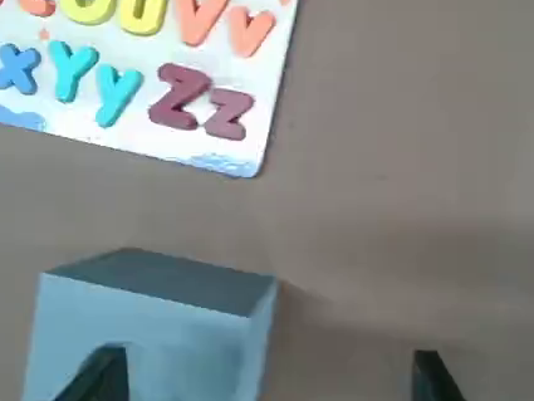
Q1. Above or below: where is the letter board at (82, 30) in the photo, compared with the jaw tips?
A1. Above.

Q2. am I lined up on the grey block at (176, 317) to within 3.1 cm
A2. No.

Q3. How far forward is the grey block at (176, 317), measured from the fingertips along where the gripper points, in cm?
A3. ~4.0 cm.

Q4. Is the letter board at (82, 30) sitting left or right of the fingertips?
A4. Left.

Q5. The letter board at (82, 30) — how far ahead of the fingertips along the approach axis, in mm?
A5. ~129 mm.

